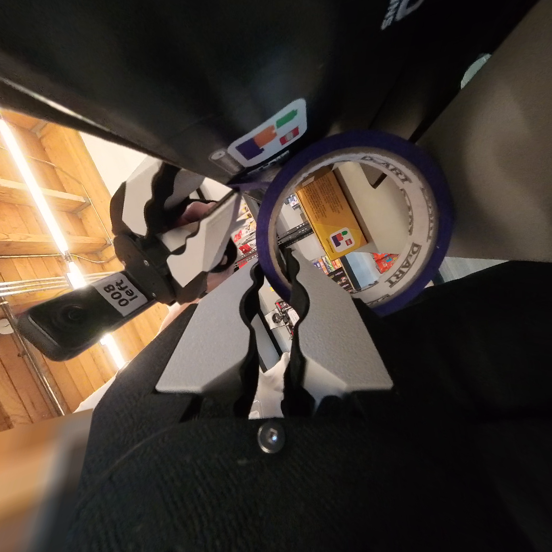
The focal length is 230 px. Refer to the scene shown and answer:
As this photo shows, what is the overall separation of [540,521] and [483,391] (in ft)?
0.293

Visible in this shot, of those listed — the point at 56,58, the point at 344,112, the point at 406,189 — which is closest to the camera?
the point at 56,58

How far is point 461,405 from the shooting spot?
22.9cm

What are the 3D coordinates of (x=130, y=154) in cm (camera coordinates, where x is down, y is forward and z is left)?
(-156.5, 297.8, 186.5)

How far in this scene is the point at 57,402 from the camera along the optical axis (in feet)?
6.802

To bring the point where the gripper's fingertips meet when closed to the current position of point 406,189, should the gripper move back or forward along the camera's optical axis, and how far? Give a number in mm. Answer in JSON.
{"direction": "back", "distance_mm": 33}

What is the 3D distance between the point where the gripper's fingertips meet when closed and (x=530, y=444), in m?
0.261

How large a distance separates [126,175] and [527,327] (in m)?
3.811

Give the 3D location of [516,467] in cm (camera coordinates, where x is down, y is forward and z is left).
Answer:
(15.1, 18.3, -18.9)

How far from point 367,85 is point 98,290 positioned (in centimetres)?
23.1

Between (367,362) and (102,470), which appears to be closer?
(102,470)

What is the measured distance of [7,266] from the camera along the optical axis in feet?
7.309

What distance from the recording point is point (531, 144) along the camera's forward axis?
6.5 centimetres

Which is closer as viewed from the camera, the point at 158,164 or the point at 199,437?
the point at 199,437

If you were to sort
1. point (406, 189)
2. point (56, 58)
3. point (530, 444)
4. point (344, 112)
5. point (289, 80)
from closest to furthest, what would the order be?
point (56, 58)
point (289, 80)
point (344, 112)
point (406, 189)
point (530, 444)

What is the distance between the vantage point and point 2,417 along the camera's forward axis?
5.885ft

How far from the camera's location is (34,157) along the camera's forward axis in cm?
299.7

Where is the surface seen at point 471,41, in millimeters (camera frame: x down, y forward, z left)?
(-68, 67, -57)

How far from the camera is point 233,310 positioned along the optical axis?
91 millimetres

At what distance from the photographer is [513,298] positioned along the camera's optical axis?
0.251 m

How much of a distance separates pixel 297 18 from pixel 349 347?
0.082 m

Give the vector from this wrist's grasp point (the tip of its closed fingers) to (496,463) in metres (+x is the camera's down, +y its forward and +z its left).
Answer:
(0.166, 0.036, -0.182)

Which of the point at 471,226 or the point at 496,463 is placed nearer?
the point at 471,226

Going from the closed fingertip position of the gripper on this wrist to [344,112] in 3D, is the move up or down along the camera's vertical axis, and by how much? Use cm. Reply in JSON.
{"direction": "up", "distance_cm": 5.6}

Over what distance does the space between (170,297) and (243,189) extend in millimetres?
126

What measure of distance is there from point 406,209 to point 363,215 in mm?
127

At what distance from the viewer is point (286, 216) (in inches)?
101.31
